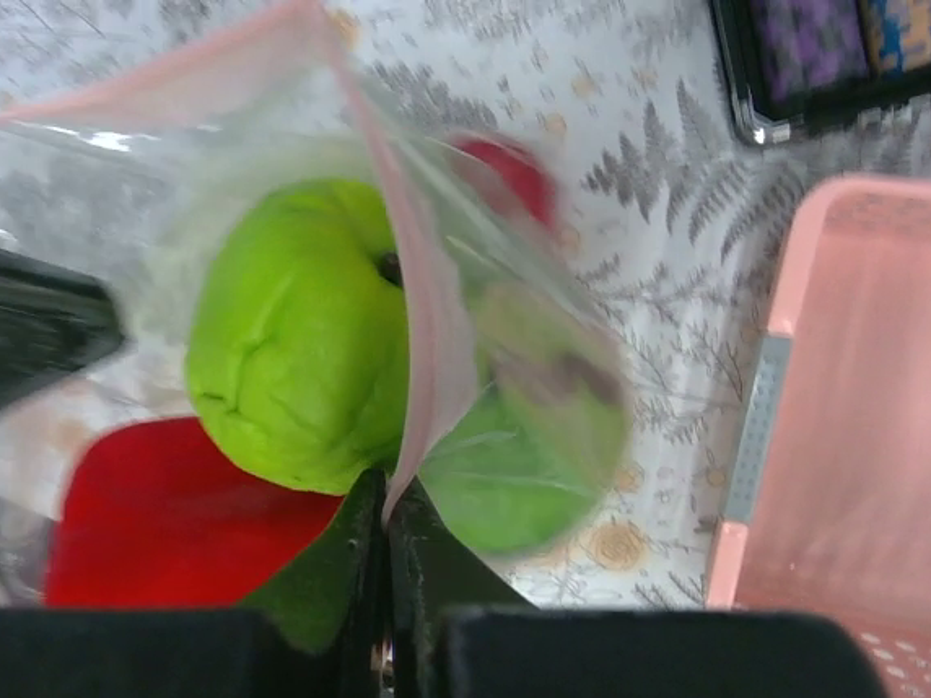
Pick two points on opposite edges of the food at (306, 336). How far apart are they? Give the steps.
Real size ≈ 4.4 cm
Opposite edges: (191, 336), (407, 336)
Apparent size = 407 - 191 = 216 px
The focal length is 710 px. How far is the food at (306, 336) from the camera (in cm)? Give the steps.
Distance from the camera = focal length · real size / apparent size = 710 · 4.4 / 216 = 14.5 cm
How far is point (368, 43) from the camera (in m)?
0.40
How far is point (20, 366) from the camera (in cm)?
14.3
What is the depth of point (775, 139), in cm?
32.5
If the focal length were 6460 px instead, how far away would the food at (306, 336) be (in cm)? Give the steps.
Distance from the camera = focal length · real size / apparent size = 6460 · 4.4 / 216 = 131.6 cm
